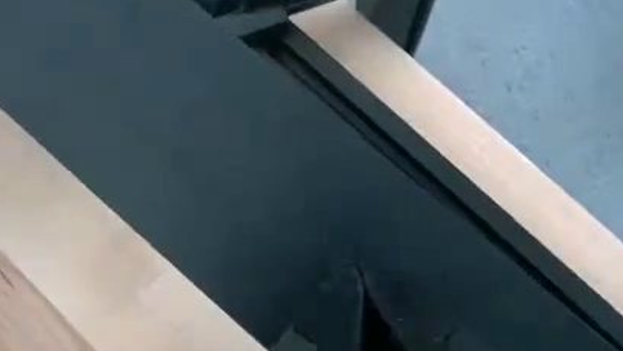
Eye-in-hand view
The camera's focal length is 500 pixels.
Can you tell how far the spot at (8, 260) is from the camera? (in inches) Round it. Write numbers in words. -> six inches
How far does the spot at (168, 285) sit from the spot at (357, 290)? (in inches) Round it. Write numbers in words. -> four inches
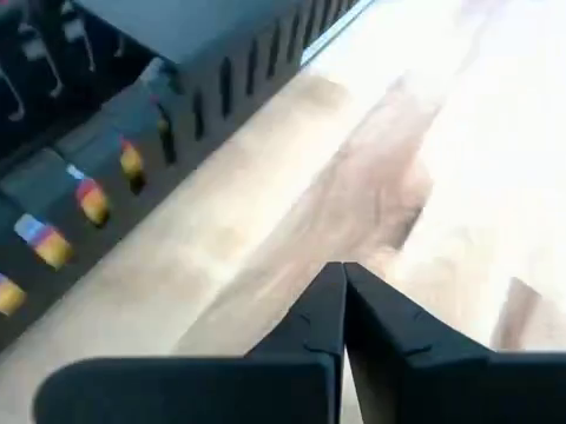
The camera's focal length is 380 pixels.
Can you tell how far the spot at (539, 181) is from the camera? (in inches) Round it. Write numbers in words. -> seven inches
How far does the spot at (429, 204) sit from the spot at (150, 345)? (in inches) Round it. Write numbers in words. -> four inches
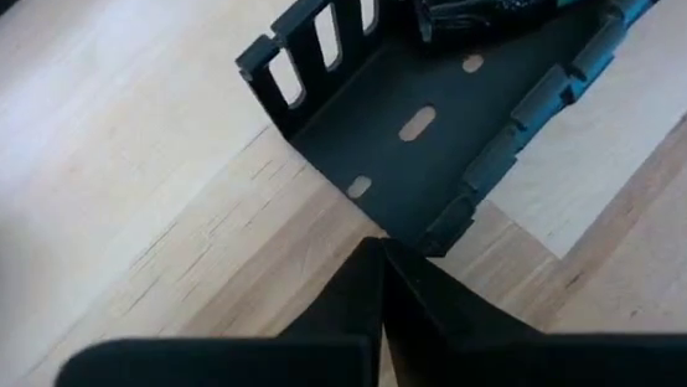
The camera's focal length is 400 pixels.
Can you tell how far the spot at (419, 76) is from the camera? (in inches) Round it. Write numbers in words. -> four inches
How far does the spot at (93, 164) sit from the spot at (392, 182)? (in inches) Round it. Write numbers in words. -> three inches
